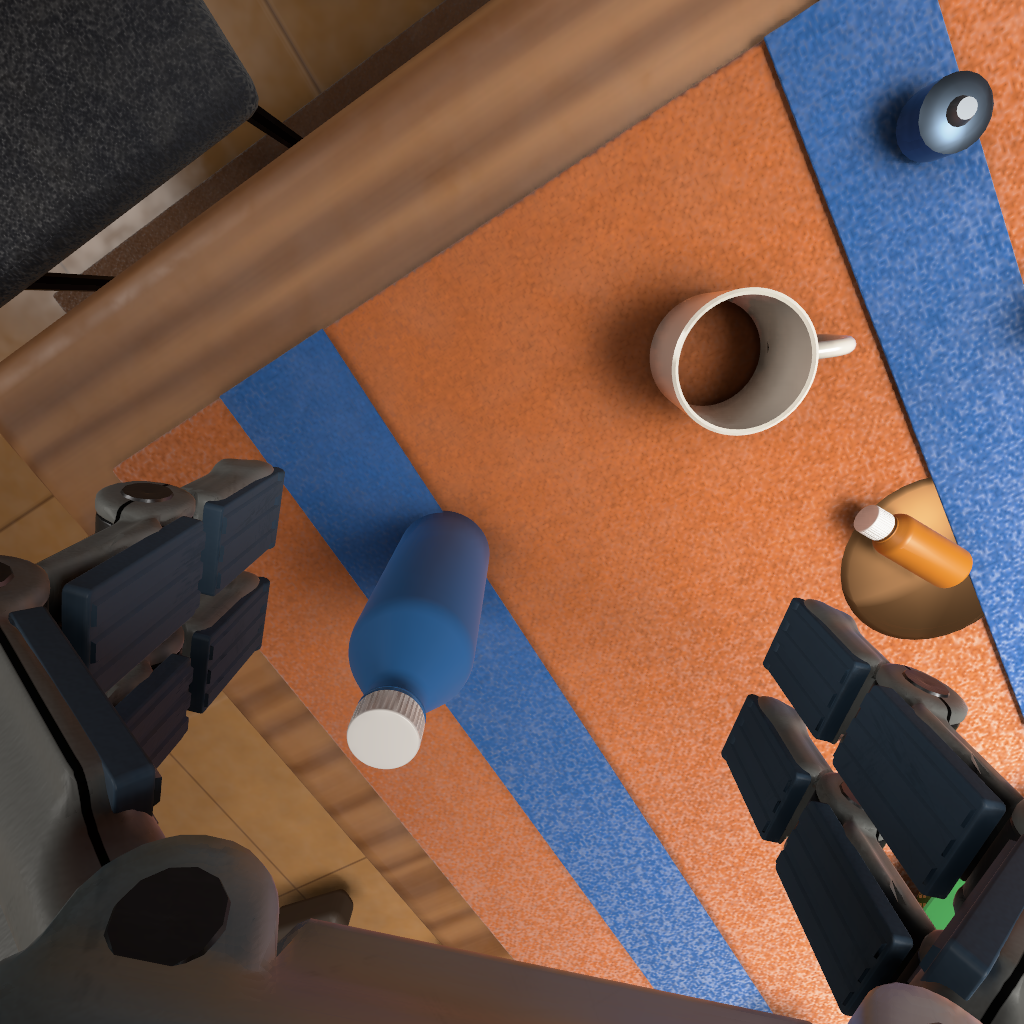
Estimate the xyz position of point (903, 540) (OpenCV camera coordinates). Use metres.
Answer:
(0.297, 0.022, 0.457)

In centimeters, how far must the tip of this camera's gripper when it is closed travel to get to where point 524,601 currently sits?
38.1

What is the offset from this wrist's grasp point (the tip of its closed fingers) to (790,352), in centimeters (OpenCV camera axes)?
(18.4, -13.3, 25.5)

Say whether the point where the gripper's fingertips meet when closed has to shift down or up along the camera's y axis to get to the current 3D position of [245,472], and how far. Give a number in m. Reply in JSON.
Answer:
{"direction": "up", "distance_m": 0.035}

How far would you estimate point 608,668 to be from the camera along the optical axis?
0.544 m

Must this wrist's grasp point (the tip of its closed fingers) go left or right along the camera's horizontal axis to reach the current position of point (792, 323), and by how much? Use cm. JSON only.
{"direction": "right", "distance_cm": 17.6}

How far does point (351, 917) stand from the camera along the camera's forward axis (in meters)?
1.726

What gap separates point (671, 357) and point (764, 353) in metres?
0.109

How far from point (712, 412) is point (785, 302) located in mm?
97

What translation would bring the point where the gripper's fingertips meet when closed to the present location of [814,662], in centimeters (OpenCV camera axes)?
(6.3, 0.6, -1.8)

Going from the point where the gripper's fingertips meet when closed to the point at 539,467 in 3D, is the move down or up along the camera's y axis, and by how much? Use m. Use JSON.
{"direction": "up", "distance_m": 0.062}

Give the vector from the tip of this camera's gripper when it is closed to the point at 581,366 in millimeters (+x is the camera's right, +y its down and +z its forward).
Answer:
(51, -137, 311)

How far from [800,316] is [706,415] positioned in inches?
3.45

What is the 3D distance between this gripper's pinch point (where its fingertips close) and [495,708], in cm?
43.8

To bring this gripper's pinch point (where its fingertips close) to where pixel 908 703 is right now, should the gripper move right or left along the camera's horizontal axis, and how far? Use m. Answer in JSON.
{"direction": "right", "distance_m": 0.070}

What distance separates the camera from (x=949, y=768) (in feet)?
0.299

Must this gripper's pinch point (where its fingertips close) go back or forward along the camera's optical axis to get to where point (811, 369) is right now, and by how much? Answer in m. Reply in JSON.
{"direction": "forward", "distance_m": 0.228}

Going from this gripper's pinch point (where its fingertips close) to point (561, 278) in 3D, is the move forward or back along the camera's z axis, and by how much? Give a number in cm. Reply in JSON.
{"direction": "forward", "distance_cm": 29.1}

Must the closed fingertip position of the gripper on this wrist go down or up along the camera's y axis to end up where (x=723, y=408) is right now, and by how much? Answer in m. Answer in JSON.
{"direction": "up", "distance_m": 0.103}

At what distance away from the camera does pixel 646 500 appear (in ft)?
1.612
